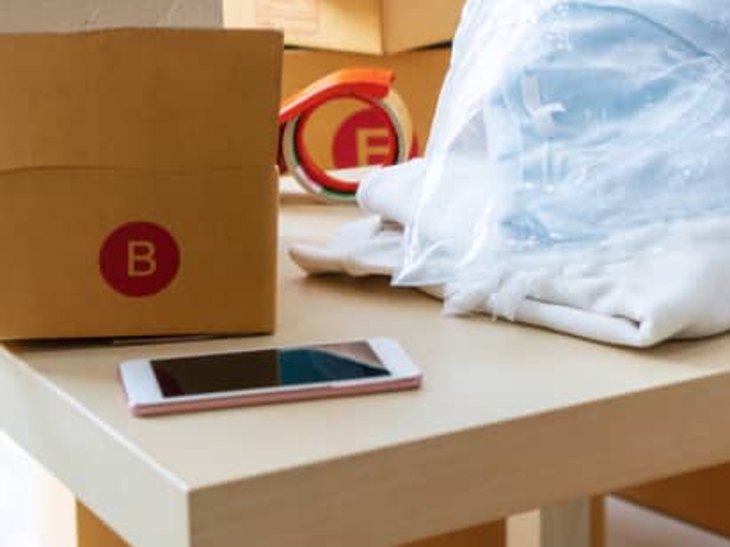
Let me know the depth of the white smartphone at (267, 377). I need it in m. The depth is 1.10 m.
Let me know the depth of the folded clothing in bag at (640, 150). I need it in m. The depth is 1.23 m.
Let me know the depth of the red tape dispenser at (322, 95). I need it in m. The depth is 1.44 m.
Is the breadth of the red tape dispenser at (322, 95) smaller than 0.044 m? (Y/N) N
What size is the white smartphone at (267, 377) along its longest edge (m)? I'd say 0.14 m.
